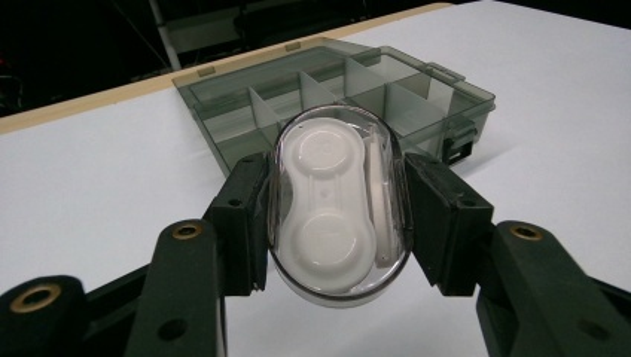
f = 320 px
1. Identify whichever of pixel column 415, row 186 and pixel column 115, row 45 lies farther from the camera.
pixel column 115, row 45
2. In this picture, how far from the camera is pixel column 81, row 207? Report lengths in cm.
around 23.7 centimetres
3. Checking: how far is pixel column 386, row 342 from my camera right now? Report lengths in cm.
around 15.3 centimetres
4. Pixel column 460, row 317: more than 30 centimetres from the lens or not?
no
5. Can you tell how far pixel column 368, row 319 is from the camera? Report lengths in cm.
around 16.2 centimetres
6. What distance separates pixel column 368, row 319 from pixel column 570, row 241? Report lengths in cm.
around 13.0 centimetres
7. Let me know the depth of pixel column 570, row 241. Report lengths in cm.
around 18.8 centimetres
